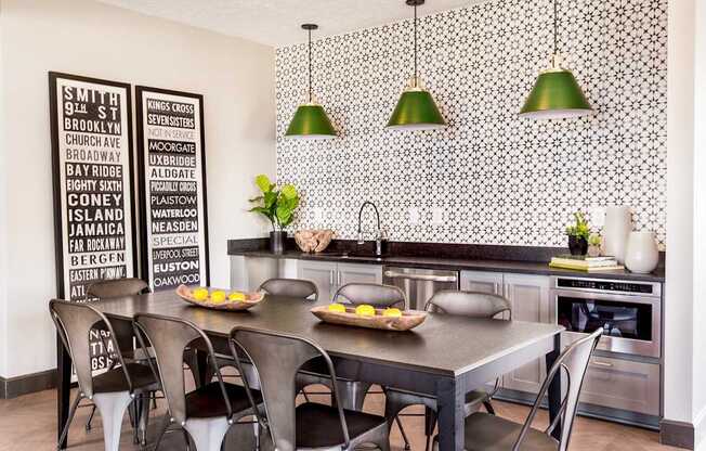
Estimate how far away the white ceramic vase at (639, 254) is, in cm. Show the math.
Opposite edges: (642, 229), (642, 273)
Physical span ≈ 27.1 cm
Span in the image = 273 - 229 = 44 px
Focal length ≈ 630 px
Depth = focal length · physical span / span in the image = 630 · 27.1 / 44 = 388.0 cm
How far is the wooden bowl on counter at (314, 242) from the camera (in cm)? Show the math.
Opposite edges: (294, 236), (334, 236)
Physical span ≈ 36.7 cm
Span in the image = 334 - 294 = 40 px
Depth = focal length · physical span / span in the image = 630 · 36.7 / 40 = 578.0 cm
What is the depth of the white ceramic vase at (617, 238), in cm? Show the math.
Opposite edges: (625, 205), (619, 262)
Physical span ≈ 38.0 cm
Span in the image = √((625 - 619)² + (262 - 205)²) = 57 px
Depth = focal length · physical span / span in the image = 630 · 38.0 / 57 = 420.0 cm
